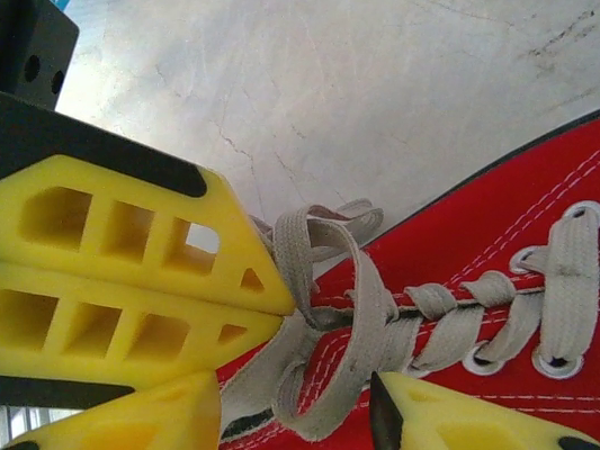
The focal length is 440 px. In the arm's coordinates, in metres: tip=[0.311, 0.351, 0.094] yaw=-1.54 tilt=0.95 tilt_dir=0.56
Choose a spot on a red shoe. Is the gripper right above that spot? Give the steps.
Red shoe: at (557, 348)
Spot straight below the gripper: (313, 394)
Gap right in the picture ≈ 0.046 m
Gap up in the picture ≈ 0.010 m
Picture right, in the arm's axes = (cos(yaw), sin(yaw)) = (cos(-1.54), sin(-1.54)) = (0.031, -1.000)
Picture up, in the arm's axes = (-sin(yaw), cos(yaw)) = (1.000, 0.031)
Move = gap right × picture right + gap up × picture up = 0.046 × (0.031, -1.000) + 0.010 × (1.000, 0.031) = (0.011, -0.046) m
New position = tip + move = (0.311, 0.351) + (0.011, -0.046) = (0.322, 0.305) m
Length of the move = √(0.011² + (-0.046)²) = 0.047 m
Lined up (within 0.02 m)? 0.047 ≥ 0.02, so no
